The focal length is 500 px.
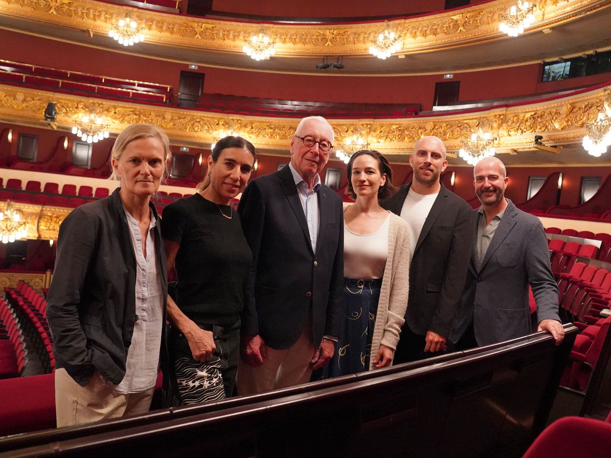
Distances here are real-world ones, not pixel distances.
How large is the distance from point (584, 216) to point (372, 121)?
553 cm

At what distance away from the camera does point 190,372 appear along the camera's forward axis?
146 cm

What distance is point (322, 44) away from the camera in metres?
13.9

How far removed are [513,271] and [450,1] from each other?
44.1 feet

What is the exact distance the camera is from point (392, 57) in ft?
43.7

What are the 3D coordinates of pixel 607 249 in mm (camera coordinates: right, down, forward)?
(4903, 335, 8012)

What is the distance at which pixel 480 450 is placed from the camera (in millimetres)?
1558

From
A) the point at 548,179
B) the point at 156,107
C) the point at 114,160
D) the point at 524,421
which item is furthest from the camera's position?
the point at 156,107

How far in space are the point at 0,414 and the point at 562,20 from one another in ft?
35.5

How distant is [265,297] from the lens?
173 centimetres

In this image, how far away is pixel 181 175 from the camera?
15.1 m

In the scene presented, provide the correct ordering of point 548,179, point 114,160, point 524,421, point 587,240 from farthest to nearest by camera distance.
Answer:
1. point 548,179
2. point 587,240
3. point 524,421
4. point 114,160

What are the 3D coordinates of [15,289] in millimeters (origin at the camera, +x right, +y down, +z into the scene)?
(-6593, 1377, 11321)

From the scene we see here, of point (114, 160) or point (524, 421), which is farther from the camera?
point (524, 421)

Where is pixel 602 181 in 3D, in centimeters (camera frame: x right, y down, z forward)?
(633, -101, 1051)

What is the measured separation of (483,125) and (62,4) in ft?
37.1

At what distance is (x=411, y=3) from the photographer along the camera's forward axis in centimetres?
1407

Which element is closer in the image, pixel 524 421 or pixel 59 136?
pixel 524 421

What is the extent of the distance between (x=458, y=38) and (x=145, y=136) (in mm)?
11718

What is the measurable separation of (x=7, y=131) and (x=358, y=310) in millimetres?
14650

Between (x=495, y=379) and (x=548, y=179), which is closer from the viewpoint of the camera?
(x=495, y=379)

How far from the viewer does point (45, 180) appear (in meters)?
12.6

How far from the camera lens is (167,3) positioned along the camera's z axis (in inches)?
603
